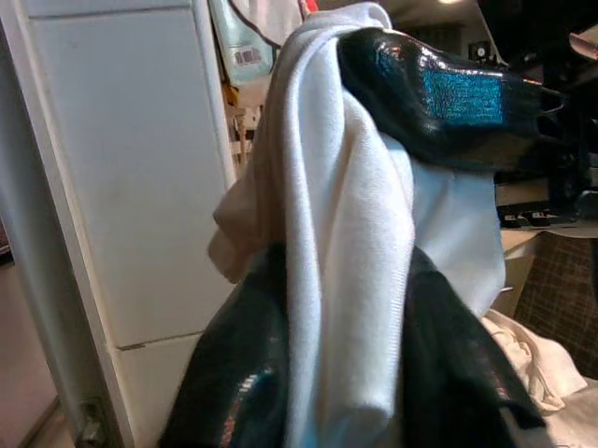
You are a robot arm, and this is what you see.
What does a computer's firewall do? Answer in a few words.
Filters network traffic
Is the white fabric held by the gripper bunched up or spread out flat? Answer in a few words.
Bunched up
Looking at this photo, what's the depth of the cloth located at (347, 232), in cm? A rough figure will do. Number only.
7
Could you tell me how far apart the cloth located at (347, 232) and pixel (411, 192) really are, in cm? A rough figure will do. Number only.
3
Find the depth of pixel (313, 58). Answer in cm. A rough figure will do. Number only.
8
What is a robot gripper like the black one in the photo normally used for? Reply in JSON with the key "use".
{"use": "grasping and holding objects"}
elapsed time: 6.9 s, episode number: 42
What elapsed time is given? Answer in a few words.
6.9 s
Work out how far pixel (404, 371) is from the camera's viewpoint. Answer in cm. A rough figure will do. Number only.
6
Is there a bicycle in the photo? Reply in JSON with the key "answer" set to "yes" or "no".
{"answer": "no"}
